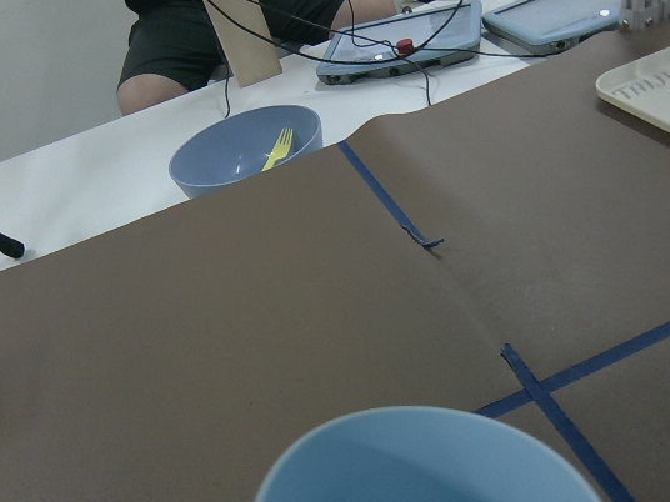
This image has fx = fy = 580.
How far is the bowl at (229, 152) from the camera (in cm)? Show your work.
True size ≈ 19.4 cm
Edge pixels: (171, 174), (316, 116)
Apparent size = √((316 − 171)² + (174 − 116)²) = 156 px
Depth = focal length × true size / apparent size = 580 × 19.4 / 156 = 72.1 cm
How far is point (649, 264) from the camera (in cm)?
40.0
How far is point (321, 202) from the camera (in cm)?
55.9
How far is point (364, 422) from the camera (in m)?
0.202
